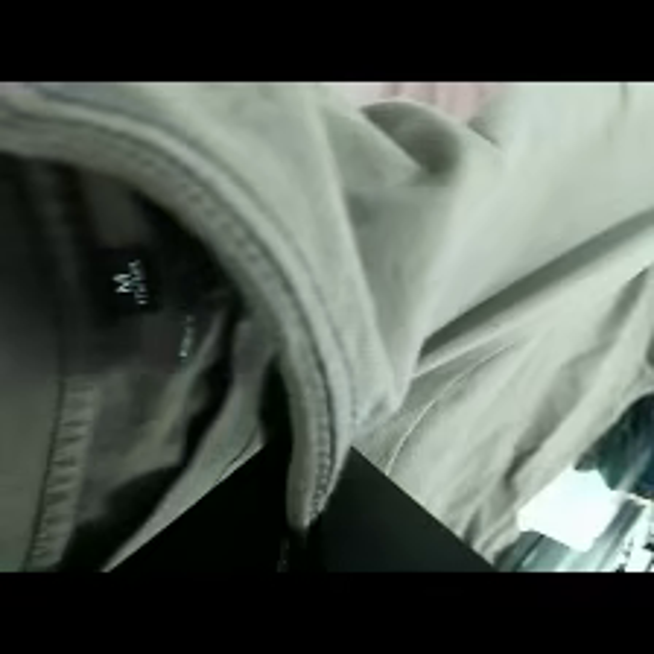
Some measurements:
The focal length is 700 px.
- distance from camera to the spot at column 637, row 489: 95 cm
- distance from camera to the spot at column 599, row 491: 79 cm
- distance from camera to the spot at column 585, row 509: 76 cm
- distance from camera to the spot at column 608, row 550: 87 cm
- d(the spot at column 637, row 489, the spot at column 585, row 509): 24 cm
